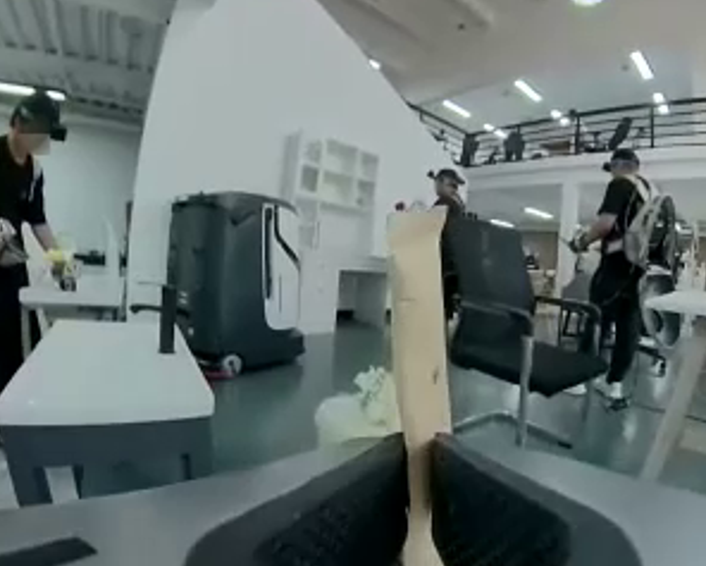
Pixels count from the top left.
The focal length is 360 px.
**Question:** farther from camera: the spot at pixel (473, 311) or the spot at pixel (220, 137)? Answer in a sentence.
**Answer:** Of the spot at pixel (473, 311) and the spot at pixel (220, 137), the camera is farther from the spot at pixel (220, 137).

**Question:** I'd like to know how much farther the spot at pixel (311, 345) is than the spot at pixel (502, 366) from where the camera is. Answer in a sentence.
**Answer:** The depth of the spot at pixel (311, 345) exceeds that of the spot at pixel (502, 366) by 1.83 m.

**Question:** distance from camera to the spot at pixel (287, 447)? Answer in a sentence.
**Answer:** Along the camera's viewing axis, the spot at pixel (287, 447) is 1.40 m out.

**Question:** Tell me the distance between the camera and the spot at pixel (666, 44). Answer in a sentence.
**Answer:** The spot at pixel (666, 44) has a depth from the camera of 3.59 m.

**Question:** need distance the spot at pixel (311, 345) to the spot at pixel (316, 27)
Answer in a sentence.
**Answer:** Measured point to point, the spot at pixel (311, 345) and the spot at pixel (316, 27) are 3.17 m apart.

